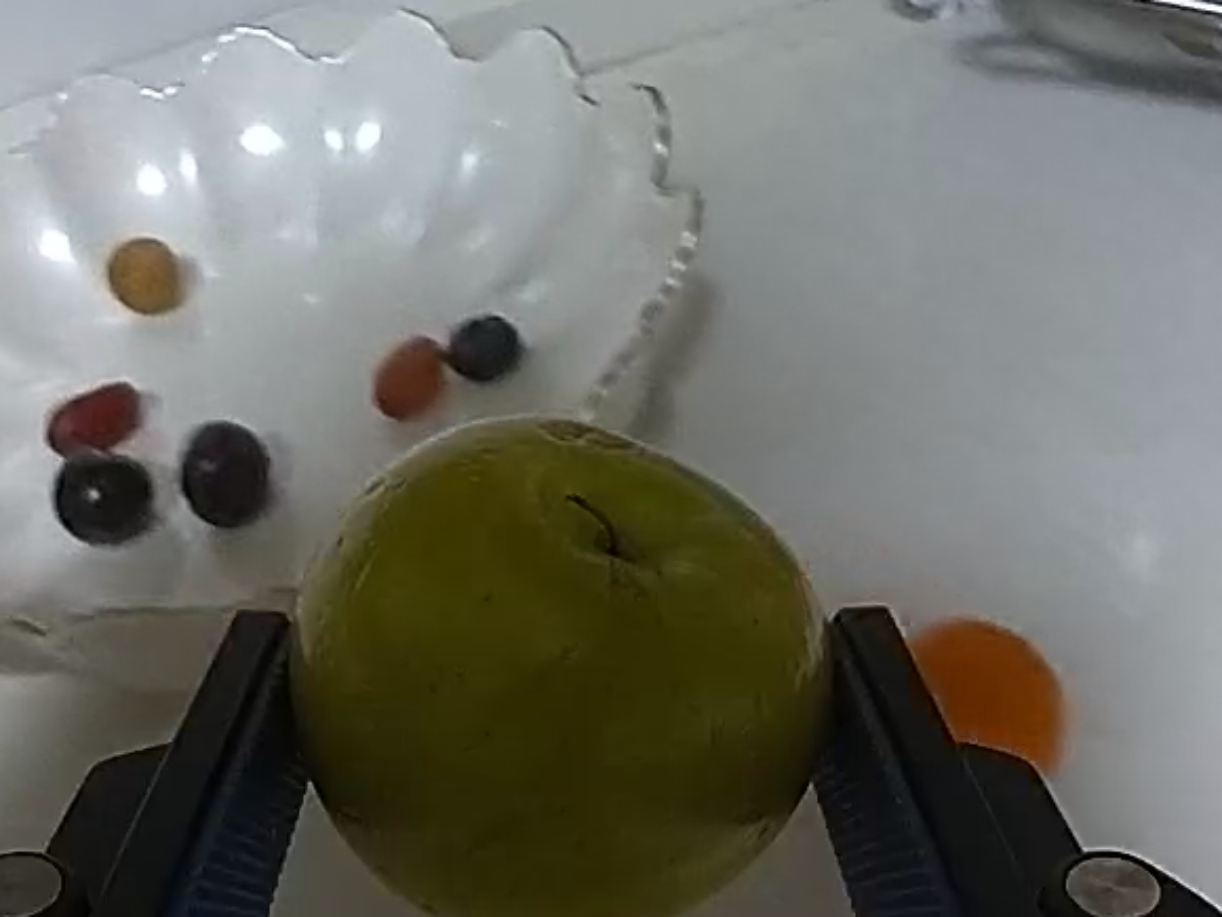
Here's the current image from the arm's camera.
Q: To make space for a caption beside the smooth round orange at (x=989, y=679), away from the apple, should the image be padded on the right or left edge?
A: right
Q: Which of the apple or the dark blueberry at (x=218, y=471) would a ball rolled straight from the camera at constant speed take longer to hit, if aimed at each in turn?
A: the dark blueberry
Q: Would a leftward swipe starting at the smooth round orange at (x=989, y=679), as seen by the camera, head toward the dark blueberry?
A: yes
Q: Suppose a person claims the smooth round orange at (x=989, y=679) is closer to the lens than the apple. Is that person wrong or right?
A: wrong
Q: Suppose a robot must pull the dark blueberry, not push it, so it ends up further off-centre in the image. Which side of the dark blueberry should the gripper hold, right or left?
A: left
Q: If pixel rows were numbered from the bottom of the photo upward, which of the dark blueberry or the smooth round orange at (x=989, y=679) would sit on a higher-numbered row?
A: the dark blueberry
